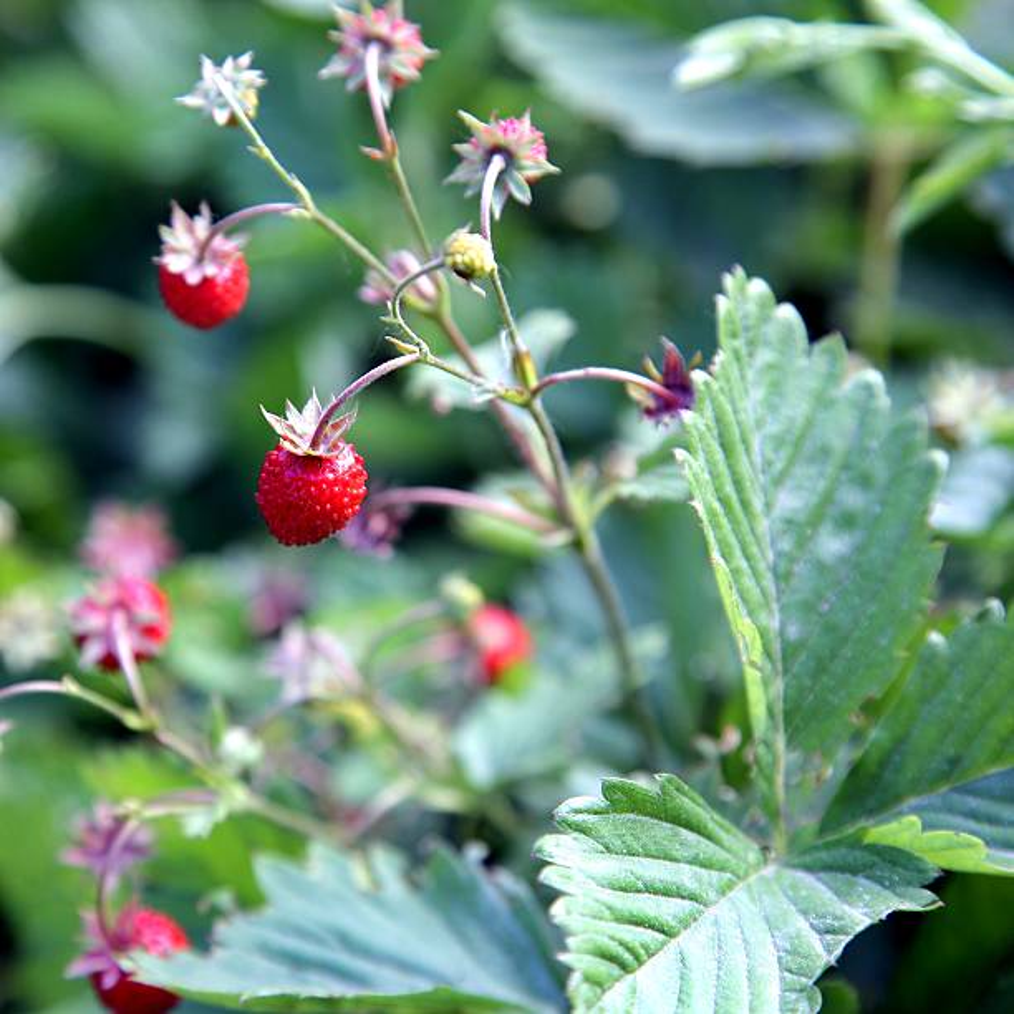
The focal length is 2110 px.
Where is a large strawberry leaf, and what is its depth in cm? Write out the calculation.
Pixel: (806, 524)
Opposite edges: (766, 285), (781, 817)
Size in the image = √((781 - 766)² + (817 - 285)²) = 532 px
Real size ≈ 5.8 cm
Depth = focal length × real size / size in the image = 2110 × 5.8 / 532 = 23.0 cm
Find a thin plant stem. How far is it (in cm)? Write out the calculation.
Pixel: (589, 552)
Opposite edges: (492, 274), (658, 761)
Size in the image = √((658 - 492)² + (761 - 274)²) = 515 px
Real size ≈ 6.2 cm
Depth = focal length × real size / size in the image = 2110 × 6.2 / 515 = 25.4 cm
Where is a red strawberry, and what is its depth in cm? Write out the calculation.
Pixel: (310, 478)
Opposite edges: (305, 544), (315, 395)
Size in the image = √((315 - 305)² + (544 - 395)²) = 149 px
Real size ≈ 1.5 cm
Depth = focal length × real size / size in the image = 2110 × 1.5 / 149 = 21.2 cm
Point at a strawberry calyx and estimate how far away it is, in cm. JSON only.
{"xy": [312, 428], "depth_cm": 21.2}
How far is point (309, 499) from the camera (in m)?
0.21
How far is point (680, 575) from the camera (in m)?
0.33
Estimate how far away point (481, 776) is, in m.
0.29
